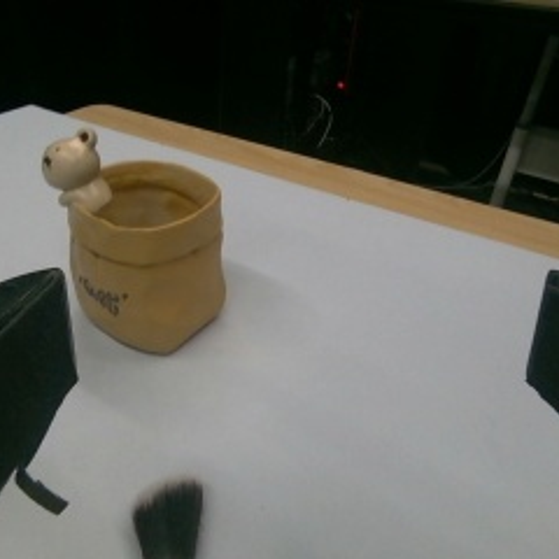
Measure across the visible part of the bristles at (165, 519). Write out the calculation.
Real size ≈ 2.5 cm
Edges: (133, 519), (201, 519)
Size in the image = 201 − 133 = 68 px
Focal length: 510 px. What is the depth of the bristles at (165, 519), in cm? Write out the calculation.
Depth = focal length × real size ÷ size in the image = 510 × 2.5 ÷ 68 = 18.8 cm
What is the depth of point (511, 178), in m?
1.488
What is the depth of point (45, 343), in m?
0.081
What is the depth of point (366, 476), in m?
0.211
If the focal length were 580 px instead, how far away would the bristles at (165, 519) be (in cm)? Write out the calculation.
Depth = focal length × real size ÷ size in the image = 580 × 2.5 ÷ 68 = 21.3 cm
